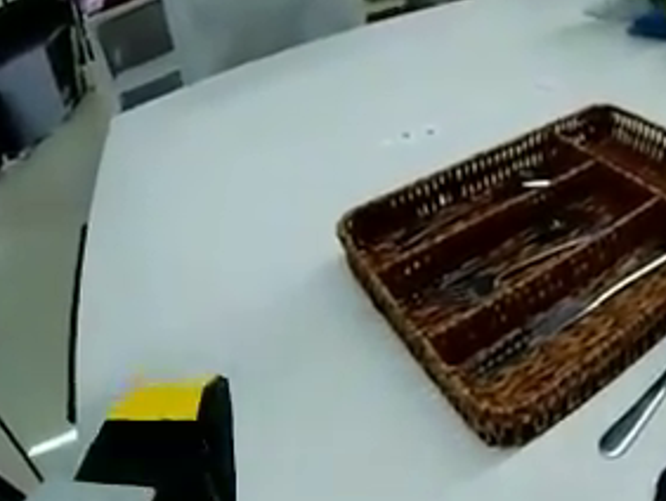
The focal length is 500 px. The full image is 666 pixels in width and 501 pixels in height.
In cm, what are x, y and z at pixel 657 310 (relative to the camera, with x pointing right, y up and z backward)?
(21.8, -4.9, -29.1)

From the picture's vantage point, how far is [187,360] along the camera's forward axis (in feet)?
1.453

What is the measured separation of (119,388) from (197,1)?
3.023ft

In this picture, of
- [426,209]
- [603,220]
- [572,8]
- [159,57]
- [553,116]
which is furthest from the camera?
[159,57]

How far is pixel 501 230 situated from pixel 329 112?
41.7 centimetres

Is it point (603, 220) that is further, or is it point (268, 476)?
point (603, 220)

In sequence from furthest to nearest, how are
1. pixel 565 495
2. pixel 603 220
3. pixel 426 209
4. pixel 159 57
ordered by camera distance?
pixel 159 57 > pixel 426 209 > pixel 603 220 > pixel 565 495

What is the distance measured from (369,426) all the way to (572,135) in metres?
0.395

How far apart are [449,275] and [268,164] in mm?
346

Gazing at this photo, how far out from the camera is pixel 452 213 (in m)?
0.490

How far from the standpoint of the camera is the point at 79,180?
9.099 ft

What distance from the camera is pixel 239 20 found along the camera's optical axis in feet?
3.538

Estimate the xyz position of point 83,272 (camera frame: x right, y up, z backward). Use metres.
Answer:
(-0.328, -0.040, -0.591)

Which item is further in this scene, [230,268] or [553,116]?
[553,116]

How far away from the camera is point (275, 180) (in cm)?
64.3

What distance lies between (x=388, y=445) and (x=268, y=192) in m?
0.375

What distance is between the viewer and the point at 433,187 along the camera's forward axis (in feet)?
1.582

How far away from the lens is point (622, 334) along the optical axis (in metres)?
0.284

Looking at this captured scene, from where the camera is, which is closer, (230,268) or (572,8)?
(230,268)

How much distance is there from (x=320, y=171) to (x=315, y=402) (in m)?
0.332

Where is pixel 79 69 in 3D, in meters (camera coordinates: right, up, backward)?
(-2.479, 1.468, -4.003)

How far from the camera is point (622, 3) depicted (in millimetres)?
848

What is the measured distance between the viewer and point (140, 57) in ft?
6.182
